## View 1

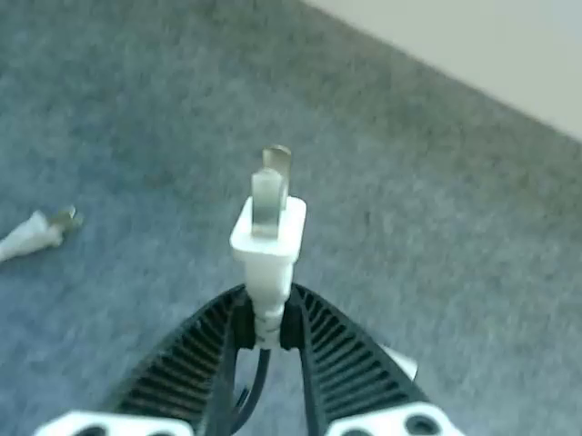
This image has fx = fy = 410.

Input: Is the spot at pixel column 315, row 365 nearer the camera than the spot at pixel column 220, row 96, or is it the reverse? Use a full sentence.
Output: Of the spot at pixel column 315, row 365 and the spot at pixel column 220, row 96, the lower depth value goes to the spot at pixel column 315, row 365.
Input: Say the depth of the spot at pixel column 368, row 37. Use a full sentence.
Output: Measured from the camera, the spot at pixel column 368, row 37 is 36.7cm away.
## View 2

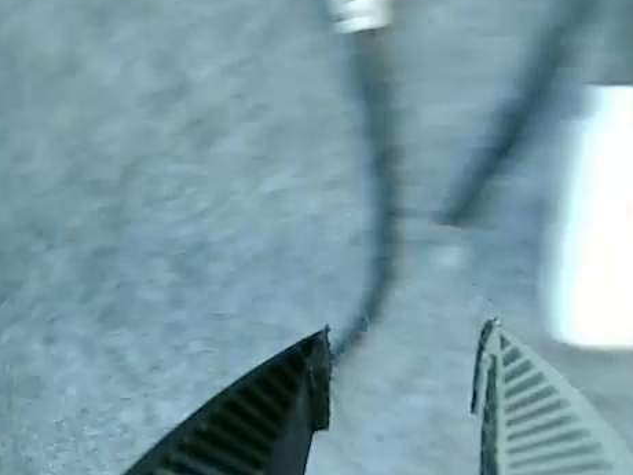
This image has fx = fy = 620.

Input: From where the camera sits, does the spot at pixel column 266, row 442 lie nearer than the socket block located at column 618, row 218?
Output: Yes.
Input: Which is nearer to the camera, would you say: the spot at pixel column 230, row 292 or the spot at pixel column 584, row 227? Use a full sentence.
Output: Looking at the spot at pixel column 230, row 292 and the spot at pixel column 584, row 227, what sits nearer the lens is the spot at pixel column 584, row 227.
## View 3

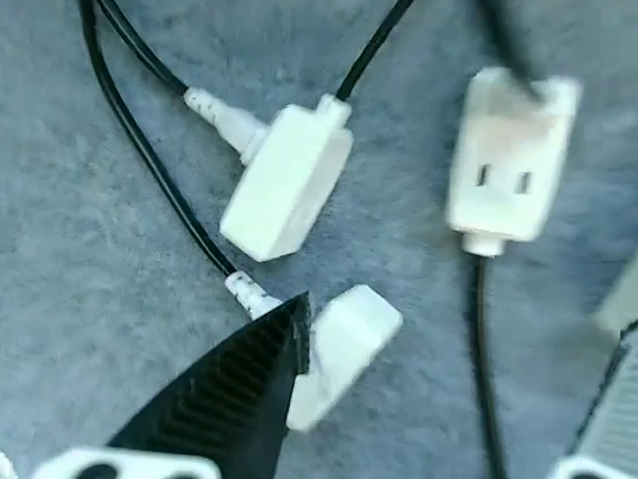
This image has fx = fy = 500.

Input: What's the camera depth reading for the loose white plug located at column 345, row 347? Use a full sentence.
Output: The loose white plug located at column 345, row 347 sits 15.5cm from the camera.
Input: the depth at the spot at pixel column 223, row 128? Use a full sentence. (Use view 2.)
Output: From where the picture was taken, the spot at pixel column 223, row 128 is about 16.2cm away.
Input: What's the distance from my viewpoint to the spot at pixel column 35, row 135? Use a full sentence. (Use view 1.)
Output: The camera is separated from the spot at pixel column 35, row 135 by 27.2cm.
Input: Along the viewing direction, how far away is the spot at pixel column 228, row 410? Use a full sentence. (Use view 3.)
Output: From where the picture was taken, the spot at pixel column 228, row 410 is about 9.4cm away.
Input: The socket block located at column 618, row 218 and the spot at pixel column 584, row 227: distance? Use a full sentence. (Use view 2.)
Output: The socket block located at column 618, row 218 and the spot at pixel column 584, row 227 sit about 0.8cm from each other.
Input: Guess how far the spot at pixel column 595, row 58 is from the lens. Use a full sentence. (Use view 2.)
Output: The distance between the lens and the spot at pixel column 595, row 58 is 14.1cm.
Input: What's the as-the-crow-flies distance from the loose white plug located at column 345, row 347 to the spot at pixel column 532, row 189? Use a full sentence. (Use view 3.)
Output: The estimated distance from the spot at pixel column 532, row 189 to the loose white plug located at column 345, row 347 is 7.3cm.
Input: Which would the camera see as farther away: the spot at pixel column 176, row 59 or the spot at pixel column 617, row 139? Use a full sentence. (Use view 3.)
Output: As for the spot at pixel column 176, row 59 and the spot at pixel column 617, row 139, the farther away is the spot at pixel column 176, row 59.
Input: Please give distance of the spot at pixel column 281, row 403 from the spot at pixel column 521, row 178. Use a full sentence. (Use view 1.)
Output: The Euclidean distance from the spot at pixel column 281, row 403 to the spot at pixel column 521, row 178 measures 25.9cm.
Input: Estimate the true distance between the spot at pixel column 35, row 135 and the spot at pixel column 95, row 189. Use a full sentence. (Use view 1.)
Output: Between the spot at pixel column 35, row 135 and the spot at pixel column 95, row 189, the distance is 5.6cm.
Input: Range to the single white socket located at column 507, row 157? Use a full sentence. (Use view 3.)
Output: The camera depth at the single white socket located at column 507, row 157 is 14.6cm.
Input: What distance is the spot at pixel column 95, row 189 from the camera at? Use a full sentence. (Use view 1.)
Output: Relative to the camera, the spot at pixel column 95, row 189 sits at a depth of 26.6cm.
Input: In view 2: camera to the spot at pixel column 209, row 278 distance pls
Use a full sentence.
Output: The camera is separated from the spot at pixel column 209, row 278 by 17.6cm.
